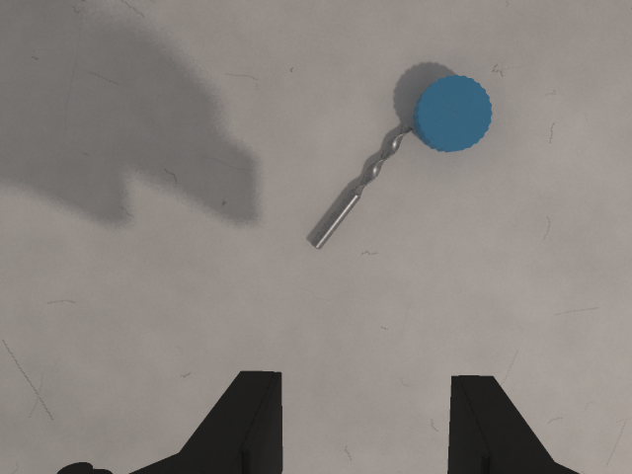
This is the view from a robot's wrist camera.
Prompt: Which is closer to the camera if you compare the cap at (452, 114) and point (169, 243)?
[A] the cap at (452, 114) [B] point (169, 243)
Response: [A]

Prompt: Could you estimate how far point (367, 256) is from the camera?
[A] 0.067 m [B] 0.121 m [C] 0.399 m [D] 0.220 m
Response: [D]

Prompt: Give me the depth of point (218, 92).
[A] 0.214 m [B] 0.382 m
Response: [A]

